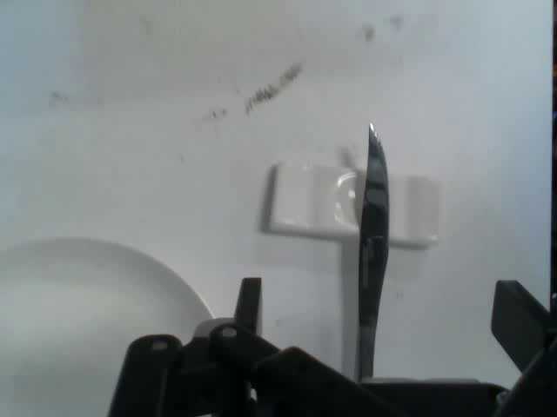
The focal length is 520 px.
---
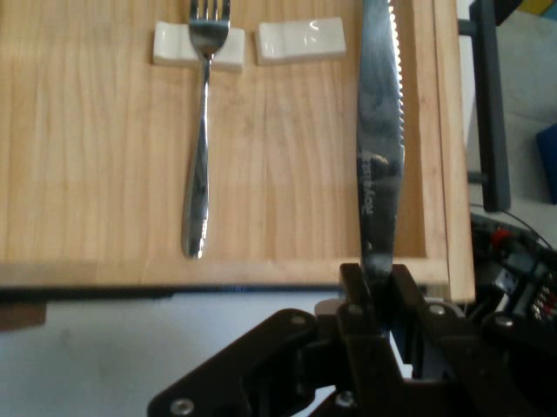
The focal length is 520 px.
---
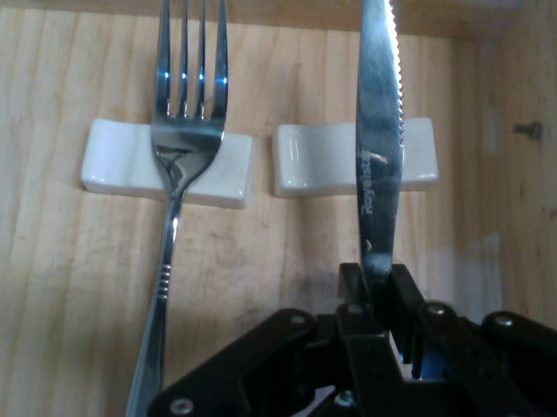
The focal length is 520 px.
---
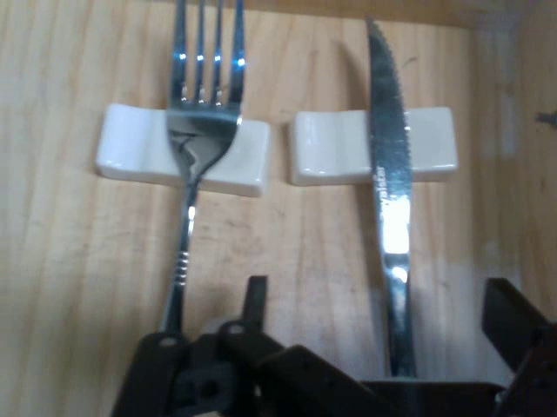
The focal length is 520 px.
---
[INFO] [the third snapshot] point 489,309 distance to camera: 243 mm
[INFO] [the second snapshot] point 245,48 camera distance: 460 mm
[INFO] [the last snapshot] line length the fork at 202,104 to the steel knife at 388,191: 93 mm
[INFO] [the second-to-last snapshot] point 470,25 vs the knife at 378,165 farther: point 470,25
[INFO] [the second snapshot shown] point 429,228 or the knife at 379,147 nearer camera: the knife at 379,147
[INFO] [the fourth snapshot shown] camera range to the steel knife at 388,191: 240 mm
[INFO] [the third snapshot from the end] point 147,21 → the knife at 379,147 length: 360 mm
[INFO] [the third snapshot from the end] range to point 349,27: 473 mm
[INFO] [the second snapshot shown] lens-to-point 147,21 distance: 458 mm
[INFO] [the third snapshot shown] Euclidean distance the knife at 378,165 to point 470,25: 147 mm
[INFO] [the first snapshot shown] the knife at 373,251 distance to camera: 313 mm
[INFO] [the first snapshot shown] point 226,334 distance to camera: 129 mm
